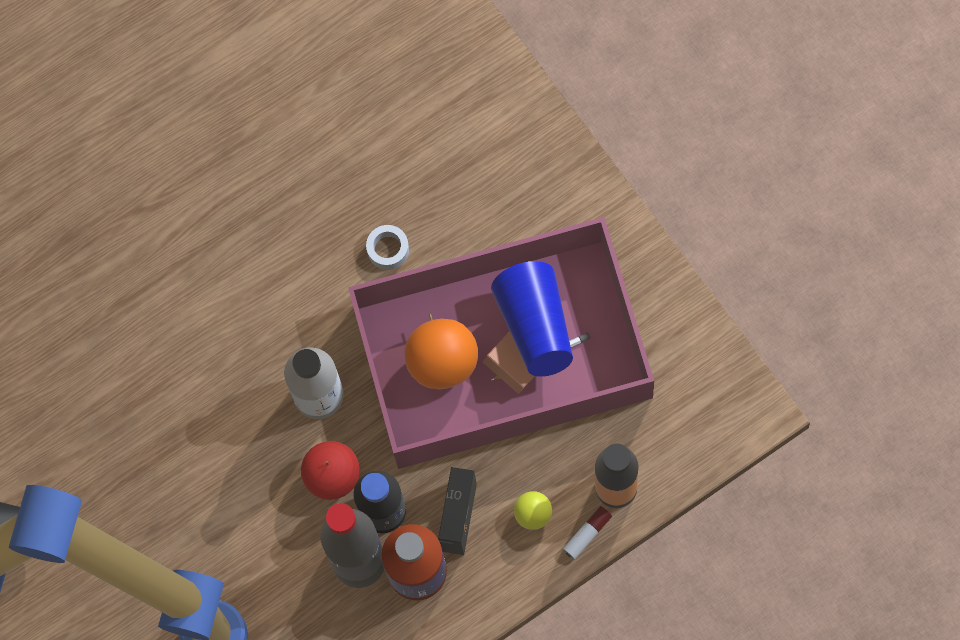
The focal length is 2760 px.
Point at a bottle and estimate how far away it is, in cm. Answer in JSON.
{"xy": [414, 562], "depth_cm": 297.2}
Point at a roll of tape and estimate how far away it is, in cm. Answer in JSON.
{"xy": [381, 234], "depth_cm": 319.2}
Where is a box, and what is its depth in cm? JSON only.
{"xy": [457, 510], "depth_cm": 304.0}
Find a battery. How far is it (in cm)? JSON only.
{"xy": [587, 532], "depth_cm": 307.8}
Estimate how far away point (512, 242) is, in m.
3.118
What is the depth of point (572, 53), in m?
4.271
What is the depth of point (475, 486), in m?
3.103
